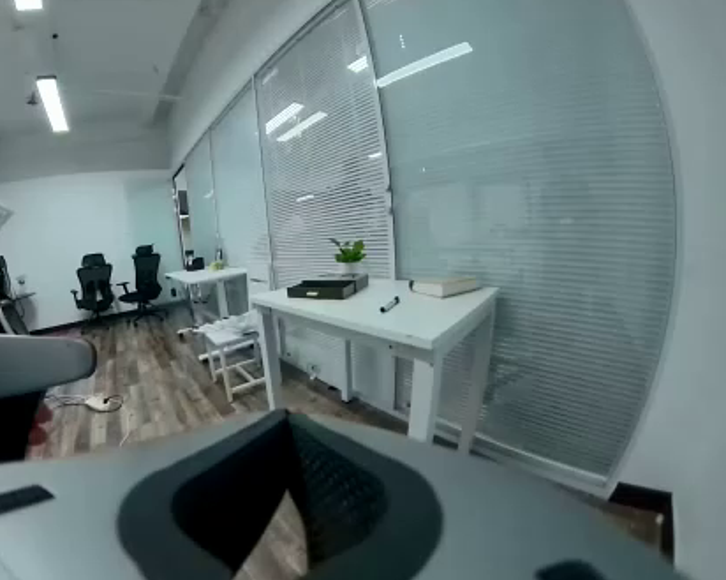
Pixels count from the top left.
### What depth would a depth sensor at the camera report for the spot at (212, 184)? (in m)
Seen from the camera, the spot at (212, 184) lies at a depth of 2.5 m.

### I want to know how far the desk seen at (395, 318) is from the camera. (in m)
Measured from the camera, the desk seen at (395, 318) is 0.7 m away.

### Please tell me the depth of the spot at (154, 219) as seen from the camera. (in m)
The camera is separated from the spot at (154, 219) by 3.4 m.

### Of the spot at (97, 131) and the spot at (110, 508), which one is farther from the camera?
Given the spot at (110, 508) and the spot at (97, 131), the farther one from the lens is the spot at (97, 131).

